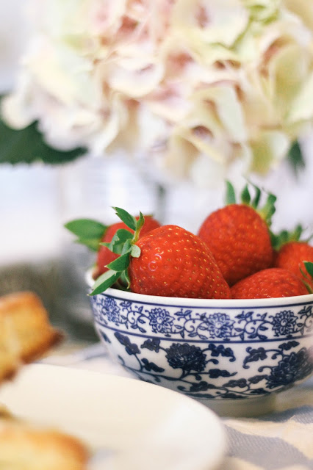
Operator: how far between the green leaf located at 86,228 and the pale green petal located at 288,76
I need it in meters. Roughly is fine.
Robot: 0.12 meters.
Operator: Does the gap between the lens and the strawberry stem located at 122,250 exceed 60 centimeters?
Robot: No.
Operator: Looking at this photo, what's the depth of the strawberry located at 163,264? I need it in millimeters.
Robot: 316 millimeters.
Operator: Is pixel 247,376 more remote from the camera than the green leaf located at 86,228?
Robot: No.
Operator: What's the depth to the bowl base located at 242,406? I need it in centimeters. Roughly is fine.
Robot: 33 centimeters.
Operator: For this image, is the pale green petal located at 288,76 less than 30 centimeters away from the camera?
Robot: No.
